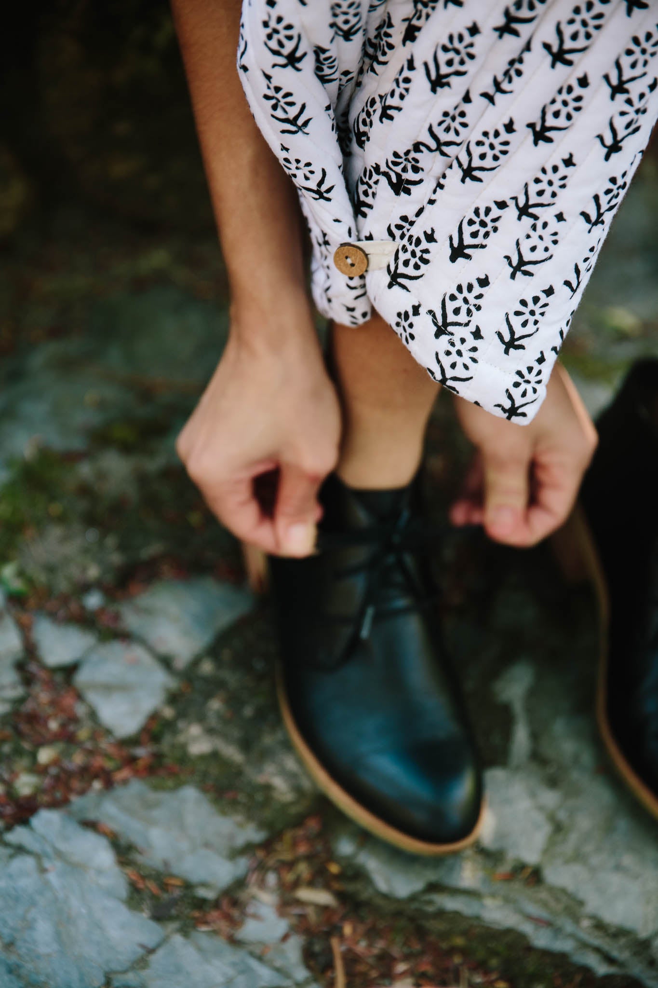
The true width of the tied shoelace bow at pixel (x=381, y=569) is 7cm.
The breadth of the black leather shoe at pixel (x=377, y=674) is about 8cm.
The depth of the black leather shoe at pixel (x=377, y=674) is 48cm.
